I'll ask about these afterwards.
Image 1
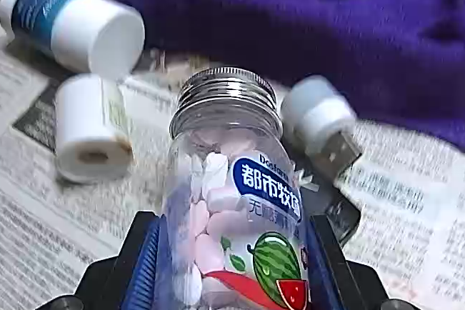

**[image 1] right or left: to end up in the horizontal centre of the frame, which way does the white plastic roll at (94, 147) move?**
right

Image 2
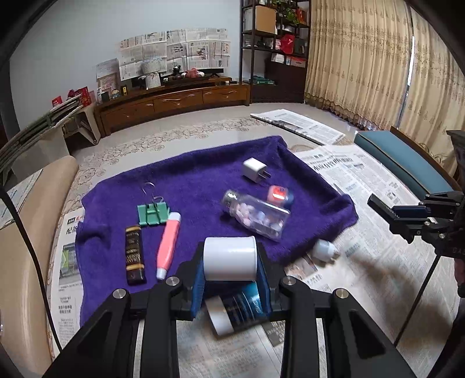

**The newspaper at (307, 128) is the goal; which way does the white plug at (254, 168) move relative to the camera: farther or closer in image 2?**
farther

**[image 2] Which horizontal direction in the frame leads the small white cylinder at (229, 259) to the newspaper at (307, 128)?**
right

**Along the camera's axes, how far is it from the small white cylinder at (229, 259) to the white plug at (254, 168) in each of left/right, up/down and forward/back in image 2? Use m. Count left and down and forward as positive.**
[-0.037, -0.083, 0.168]

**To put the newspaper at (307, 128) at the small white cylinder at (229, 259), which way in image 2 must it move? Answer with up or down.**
down

